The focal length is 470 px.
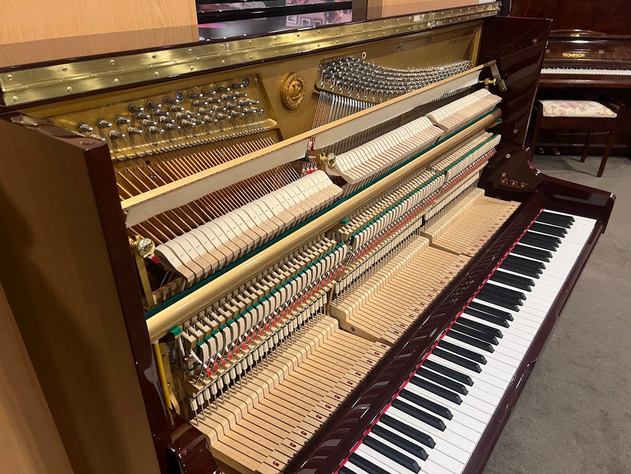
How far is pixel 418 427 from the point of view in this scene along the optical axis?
1394mm

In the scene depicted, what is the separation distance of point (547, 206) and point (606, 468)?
136 cm

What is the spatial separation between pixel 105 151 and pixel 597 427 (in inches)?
109

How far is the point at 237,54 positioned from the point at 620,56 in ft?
18.4

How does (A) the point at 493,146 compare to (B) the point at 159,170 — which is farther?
(A) the point at 493,146

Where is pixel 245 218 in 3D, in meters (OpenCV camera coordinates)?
(-0.19, -0.05, 1.23)

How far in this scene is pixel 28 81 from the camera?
2.59ft

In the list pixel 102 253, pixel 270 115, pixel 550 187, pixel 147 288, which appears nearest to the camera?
pixel 102 253

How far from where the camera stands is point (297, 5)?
84.1 inches

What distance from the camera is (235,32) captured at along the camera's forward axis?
1.29 meters

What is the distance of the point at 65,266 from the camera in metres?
0.87

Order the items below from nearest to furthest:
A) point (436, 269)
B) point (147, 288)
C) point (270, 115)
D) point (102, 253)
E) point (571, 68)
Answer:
point (102, 253) < point (147, 288) < point (270, 115) < point (436, 269) < point (571, 68)

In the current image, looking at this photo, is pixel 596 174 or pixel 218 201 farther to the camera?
pixel 596 174

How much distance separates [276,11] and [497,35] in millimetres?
1237

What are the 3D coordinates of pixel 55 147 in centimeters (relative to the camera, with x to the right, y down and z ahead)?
(-40, -14, 71)

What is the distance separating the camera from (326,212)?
1.49 meters

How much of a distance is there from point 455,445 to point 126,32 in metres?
1.41

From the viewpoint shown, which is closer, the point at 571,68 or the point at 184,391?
the point at 184,391

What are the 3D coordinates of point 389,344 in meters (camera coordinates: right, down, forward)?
(0.26, 0.37, 1.62)

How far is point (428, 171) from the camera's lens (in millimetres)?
2154

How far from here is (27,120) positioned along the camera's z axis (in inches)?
30.4

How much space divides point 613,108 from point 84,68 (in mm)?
5690

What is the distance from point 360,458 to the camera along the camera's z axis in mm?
1289
